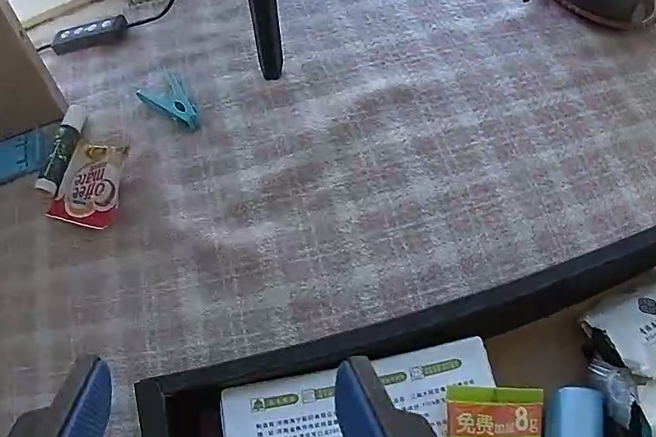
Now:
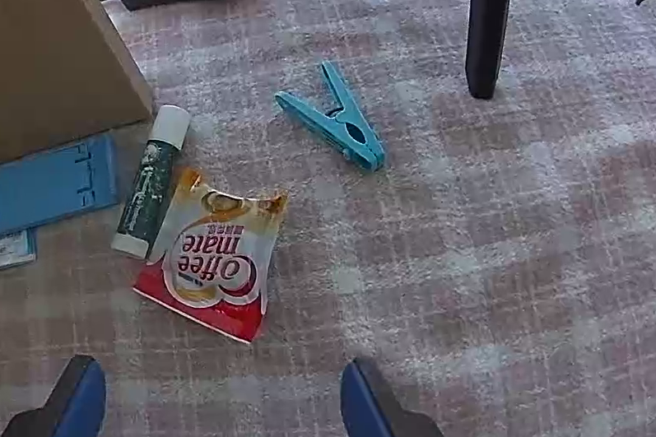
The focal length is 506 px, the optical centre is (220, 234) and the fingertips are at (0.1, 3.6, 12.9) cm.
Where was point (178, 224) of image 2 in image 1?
[73, 170]
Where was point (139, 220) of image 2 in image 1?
[50, 169]
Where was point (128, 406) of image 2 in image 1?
[38, 286]
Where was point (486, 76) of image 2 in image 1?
[272, 64]
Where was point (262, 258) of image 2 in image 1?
[118, 180]
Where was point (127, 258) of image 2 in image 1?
[42, 194]
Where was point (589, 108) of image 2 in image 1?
[354, 73]
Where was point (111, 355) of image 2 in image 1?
[31, 256]
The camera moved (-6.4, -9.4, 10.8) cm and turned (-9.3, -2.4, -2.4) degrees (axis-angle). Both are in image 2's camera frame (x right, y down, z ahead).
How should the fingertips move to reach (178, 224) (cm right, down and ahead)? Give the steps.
Match in image 1: (73, 170)
Lens distortion: small
Without the rotation = (73, 170) rotated by (9.3, 2.4, 2.4) degrees = (96, 79)
Shift in y = 79 - 224 = -145 px
Pixels from centre = 79 - 234 = -155 px
Depth = (focal length × move down - pixels from centre × move ahead) / shift = (506 × (-9.4) - (-155) × 10.8) / (-145) = (-4756.4 - (-1674)) / (-145) = -3082.4 / (-145) = 21.3 cm
Right of the camera = (x - centre x) × depth / focal length = (178 - 220) × 21.3 / 506 = -1.8 cm
Down from the camera = (y - centre y) × depth / focal length = (224 - 234) × 21.3 / 506 = -0.4 cm
From the fingertips = (right, down, depth) - fingertips = (-1.8, -0.4, 21.3) - (0.1, 3.6, 12.9) = (-1.9, -4.0, 8.4) cm
Between the fingers? no
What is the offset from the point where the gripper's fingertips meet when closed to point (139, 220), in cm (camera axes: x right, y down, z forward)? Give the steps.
Match in image 1: (50, 169)
Lens distortion: small
Without the rotation = (50, 169) rotated by (9.3, 2.4, 2.4) degrees = (72, 78)
Shift in y = 78 - 220 = -142 px
Pixels from centre = 78 - 234 = -156 px
Depth = (focal length × move down - pixels from centre × move ahead) / shift = (506 × (-9.4) - (-156) × 10.8) / (-142) = (-4756.4 - (-1684.8)) / (-142) = -3071.6 / (-142) = 21.6 cm
Right of the camera = (x - centre x) × depth / focal length = (139 - 220) × 21.6 / 506 = -3.5 cm
Down from the camera = (y - centre y) × depth / focal length = (220 - 234) × 21.6 / 506 = -0.6 cm
From the fingertips = (right, down, depth) - fingertips = (-3.5, -0.6, 21.6) - (0.1, 3.6, 12.9) = (-3.6, -4.2, 8.7) cm
Between the fingers? no
